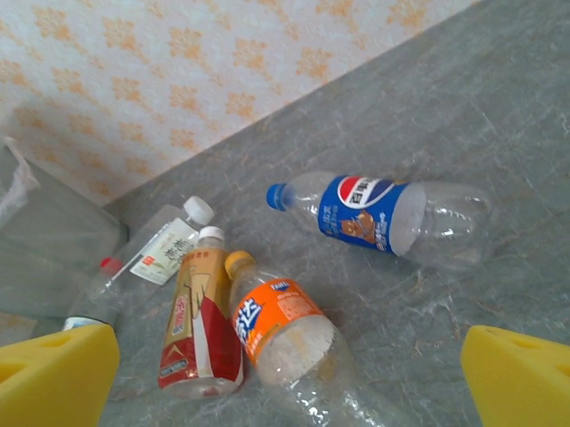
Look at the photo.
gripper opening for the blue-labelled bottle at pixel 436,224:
5.8 cm
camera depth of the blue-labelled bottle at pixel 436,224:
24.7 cm
